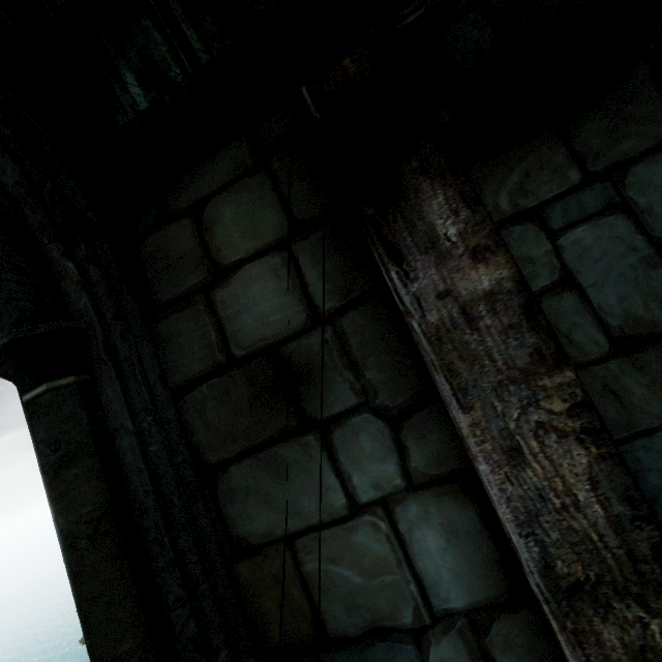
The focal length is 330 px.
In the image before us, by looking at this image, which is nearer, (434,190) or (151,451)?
(434,190)

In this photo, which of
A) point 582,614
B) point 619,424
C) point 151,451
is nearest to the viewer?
point 582,614

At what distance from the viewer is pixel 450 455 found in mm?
965

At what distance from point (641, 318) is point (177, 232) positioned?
1836mm

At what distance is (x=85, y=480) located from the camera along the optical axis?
3.35ft

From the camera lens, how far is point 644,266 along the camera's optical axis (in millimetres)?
1307

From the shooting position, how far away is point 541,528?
2.87 feet

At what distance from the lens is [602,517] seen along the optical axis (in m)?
0.84

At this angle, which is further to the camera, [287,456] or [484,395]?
[287,456]

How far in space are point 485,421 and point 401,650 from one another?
73cm

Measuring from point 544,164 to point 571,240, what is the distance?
35cm

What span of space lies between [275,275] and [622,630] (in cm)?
134

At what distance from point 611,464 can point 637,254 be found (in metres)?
0.94

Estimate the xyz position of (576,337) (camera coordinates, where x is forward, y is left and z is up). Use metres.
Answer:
(1.35, -1.00, -0.03)

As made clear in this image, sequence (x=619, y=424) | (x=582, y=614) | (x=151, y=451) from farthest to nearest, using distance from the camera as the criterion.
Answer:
(x=619, y=424) → (x=151, y=451) → (x=582, y=614)

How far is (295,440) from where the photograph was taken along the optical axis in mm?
1091

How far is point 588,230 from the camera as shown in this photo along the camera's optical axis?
137 cm

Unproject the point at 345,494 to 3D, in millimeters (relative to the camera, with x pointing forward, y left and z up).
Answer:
(1036, -47, -513)

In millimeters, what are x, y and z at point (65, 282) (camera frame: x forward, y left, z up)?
(1132, 907, 164)

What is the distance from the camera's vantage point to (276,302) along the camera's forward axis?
3.71 feet

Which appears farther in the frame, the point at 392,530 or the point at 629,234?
the point at 629,234

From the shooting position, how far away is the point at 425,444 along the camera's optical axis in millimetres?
982

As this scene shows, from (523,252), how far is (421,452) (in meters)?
0.99
